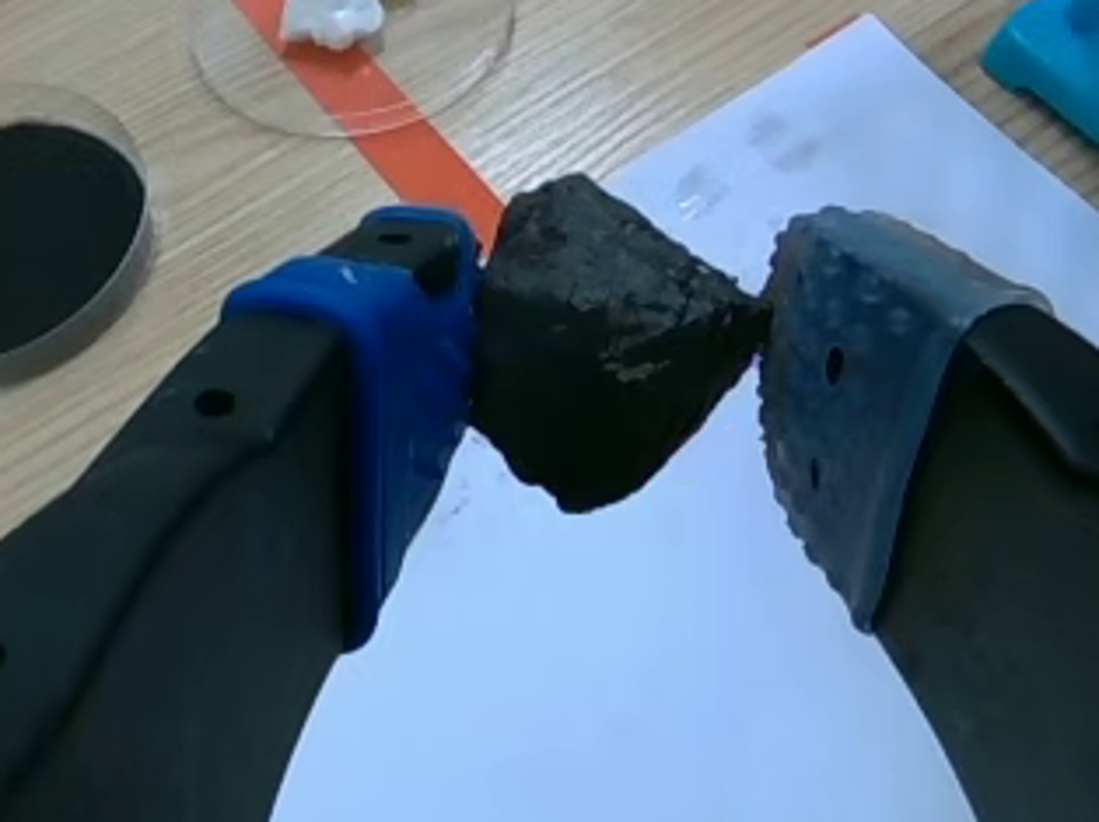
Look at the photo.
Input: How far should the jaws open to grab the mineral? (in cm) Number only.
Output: 2.8
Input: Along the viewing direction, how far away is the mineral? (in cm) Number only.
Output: 13.8
